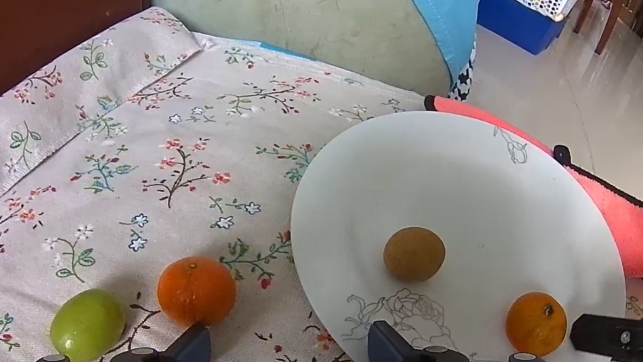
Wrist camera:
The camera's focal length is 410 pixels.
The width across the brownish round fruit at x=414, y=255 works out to 3 centimeters.
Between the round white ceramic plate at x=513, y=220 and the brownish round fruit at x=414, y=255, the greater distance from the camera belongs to the round white ceramic plate.
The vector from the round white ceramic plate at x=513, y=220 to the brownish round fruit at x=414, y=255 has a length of 9 centimeters.
